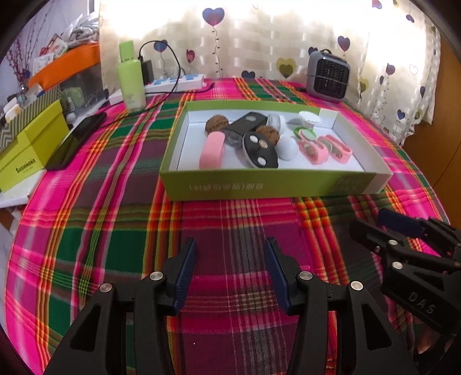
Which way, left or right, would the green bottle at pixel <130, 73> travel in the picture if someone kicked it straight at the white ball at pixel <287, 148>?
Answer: right
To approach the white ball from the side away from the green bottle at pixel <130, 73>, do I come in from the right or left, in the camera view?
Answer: right
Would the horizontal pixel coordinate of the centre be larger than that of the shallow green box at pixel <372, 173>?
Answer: no
